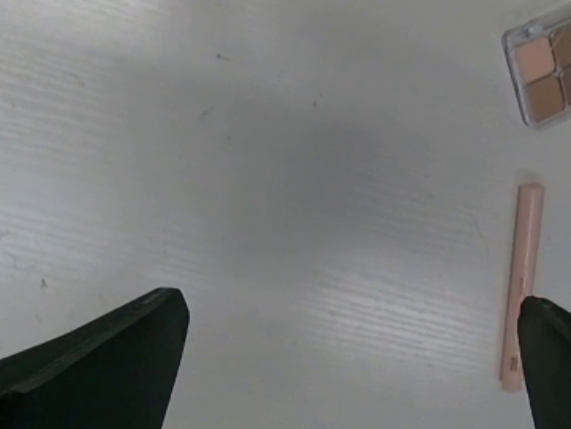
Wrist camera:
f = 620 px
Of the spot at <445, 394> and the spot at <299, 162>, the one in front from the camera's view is the spot at <299, 162>.
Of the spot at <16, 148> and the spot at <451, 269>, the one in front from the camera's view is the spot at <16, 148>.
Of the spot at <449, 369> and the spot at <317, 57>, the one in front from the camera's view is the spot at <317, 57>.
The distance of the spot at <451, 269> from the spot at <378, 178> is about 2.8 inches.
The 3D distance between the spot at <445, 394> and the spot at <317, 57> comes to 8.3 inches.
